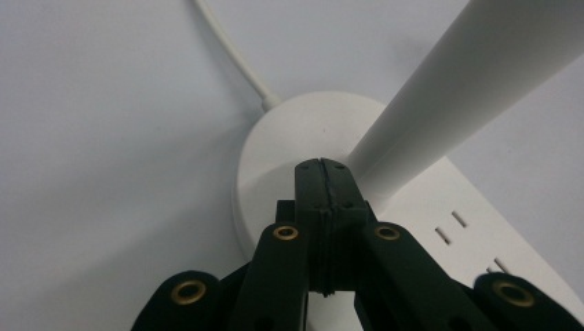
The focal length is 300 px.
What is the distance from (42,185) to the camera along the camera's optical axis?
12.6 centimetres

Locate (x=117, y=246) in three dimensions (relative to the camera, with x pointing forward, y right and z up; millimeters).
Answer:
(122, -72, -33)

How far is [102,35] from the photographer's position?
167 millimetres

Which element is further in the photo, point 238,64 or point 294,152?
point 238,64

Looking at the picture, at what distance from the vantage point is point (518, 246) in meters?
0.128

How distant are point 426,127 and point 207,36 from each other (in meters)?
0.156

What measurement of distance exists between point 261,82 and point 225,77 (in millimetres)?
26

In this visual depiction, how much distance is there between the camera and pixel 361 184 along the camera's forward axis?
90 mm

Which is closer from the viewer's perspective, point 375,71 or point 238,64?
point 238,64

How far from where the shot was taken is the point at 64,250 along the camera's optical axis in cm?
11.7

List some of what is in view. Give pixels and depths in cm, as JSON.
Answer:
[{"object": "stem", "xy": [441, 88], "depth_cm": 6.6}]

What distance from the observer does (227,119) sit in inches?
6.32

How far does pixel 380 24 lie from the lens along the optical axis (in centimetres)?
22.9

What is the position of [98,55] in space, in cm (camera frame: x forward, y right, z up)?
(16.1, -10.5, 6.0)

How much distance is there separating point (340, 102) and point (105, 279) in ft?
0.409

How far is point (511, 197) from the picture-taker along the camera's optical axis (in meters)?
0.180

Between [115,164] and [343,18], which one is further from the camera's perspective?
[343,18]

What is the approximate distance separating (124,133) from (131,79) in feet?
0.110
